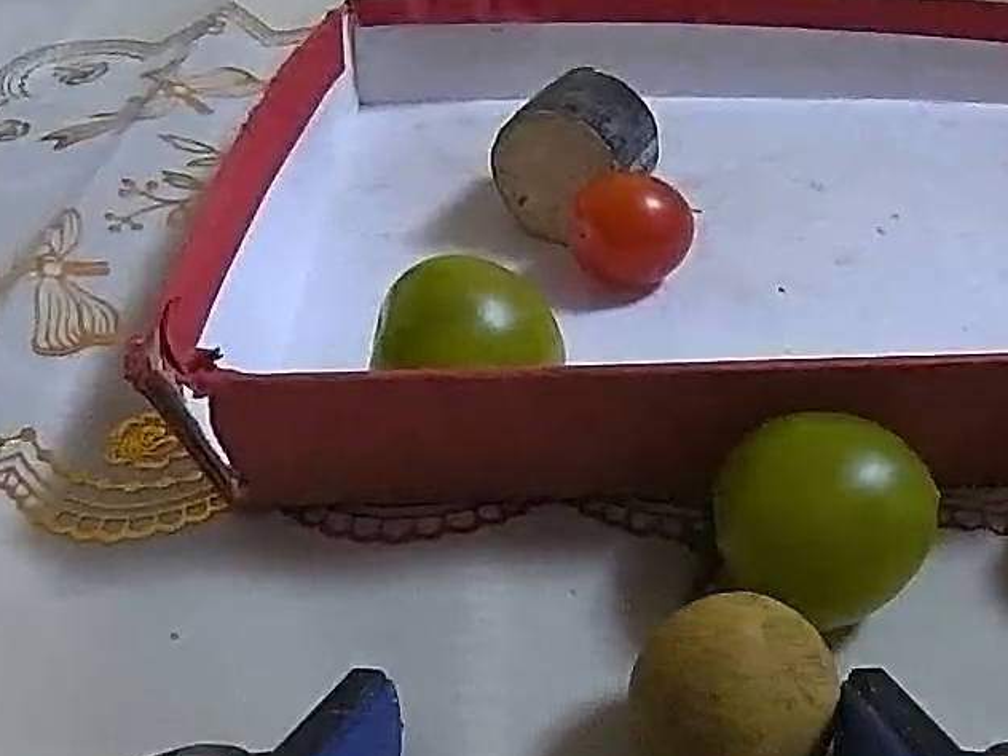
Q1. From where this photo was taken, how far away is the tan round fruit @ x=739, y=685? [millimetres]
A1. I'd say 144 millimetres.

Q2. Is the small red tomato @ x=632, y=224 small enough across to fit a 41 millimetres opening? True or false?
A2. True.

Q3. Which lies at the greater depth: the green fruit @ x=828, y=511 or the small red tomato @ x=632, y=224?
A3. The farther one is the small red tomato.

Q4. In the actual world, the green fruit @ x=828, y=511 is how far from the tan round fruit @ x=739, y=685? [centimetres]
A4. Straight line: 3.6 centimetres.

